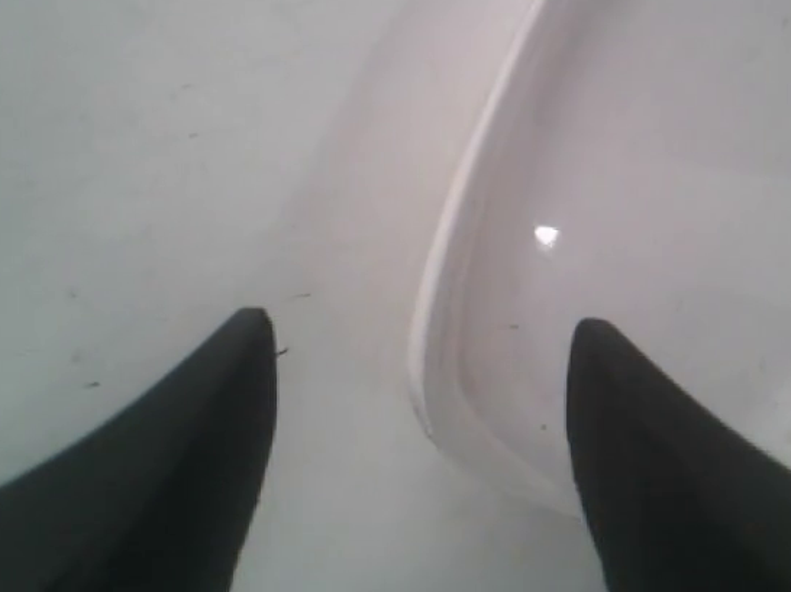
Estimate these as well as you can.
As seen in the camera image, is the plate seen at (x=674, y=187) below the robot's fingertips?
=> No.
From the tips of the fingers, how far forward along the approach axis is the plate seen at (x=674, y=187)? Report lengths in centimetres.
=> Something like 13 centimetres.
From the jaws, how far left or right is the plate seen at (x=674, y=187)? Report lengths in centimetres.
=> About 8 centimetres to the right, I think.
